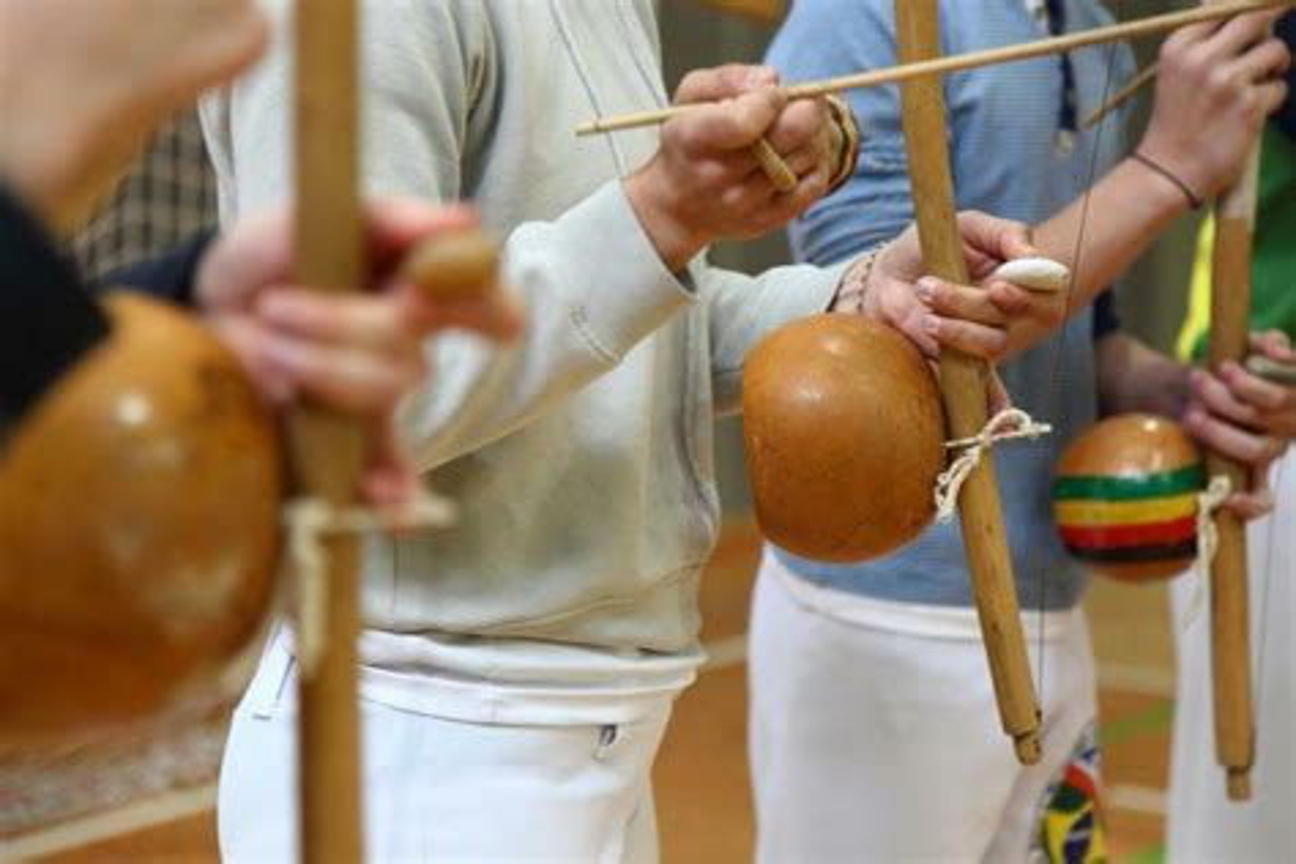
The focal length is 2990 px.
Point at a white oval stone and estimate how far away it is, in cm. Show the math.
Position in the image: (1034, 274)
Edges: (996, 272), (1070, 277)
Span in pixels = √((1070 - 996)² + (277 - 272)²) = 74 px
Real span ≈ 4.5 cm
Depth = focal length · real span / span in pixels = 2990 · 4.5 / 74 = 181.8 cm
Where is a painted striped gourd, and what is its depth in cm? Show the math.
Position in the image: (1130, 498)
Edges: (1130, 414), (1130, 578)
Span in pixels = 578 - 414 = 164 px
Real span ≈ 12.2 cm
Depth = focal length · real span / span in pixels = 2990 · 12.2 / 164 = 222.4 cm
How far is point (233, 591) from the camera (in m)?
1.33
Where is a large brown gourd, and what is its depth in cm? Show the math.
Position in the image: (840, 438)
Edges: (827, 315), (854, 559)
Span in pixels = √((854 - 827)² + (559 - 315)²) = 245 px
Real span ≈ 15.2 cm
Depth = focal length · real span / span in pixels = 2990 · 15.2 / 245 = 185.5 cm
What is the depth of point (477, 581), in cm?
179.8
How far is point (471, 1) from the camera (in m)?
1.75
